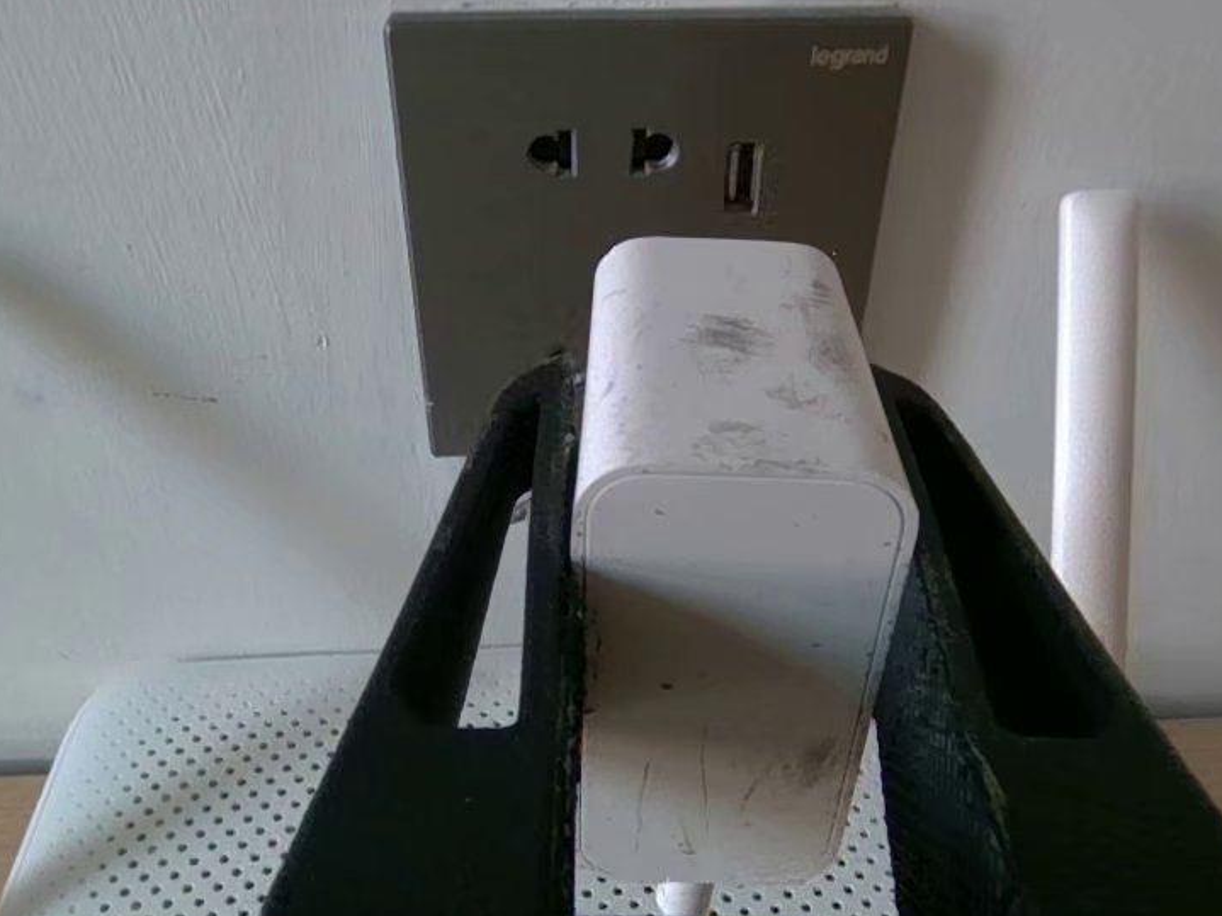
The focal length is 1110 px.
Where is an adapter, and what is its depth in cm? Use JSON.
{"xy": [745, 568], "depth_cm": 9.6}
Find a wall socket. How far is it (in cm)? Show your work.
Location: (478, 226)
Edges: (407, 235), (878, 229)
Apparent size = √((878 - 407)² + (235 - 229)²) = 471 px
Physical size ≈ 8.8 cm
Depth = focal length · physical size / apparent size = 1110 · 8.8 / 471 = 20.7 cm
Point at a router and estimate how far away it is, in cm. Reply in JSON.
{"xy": [155, 789], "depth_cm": 23.8}
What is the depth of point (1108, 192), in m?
0.21
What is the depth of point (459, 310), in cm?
21.5
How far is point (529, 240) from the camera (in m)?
0.21
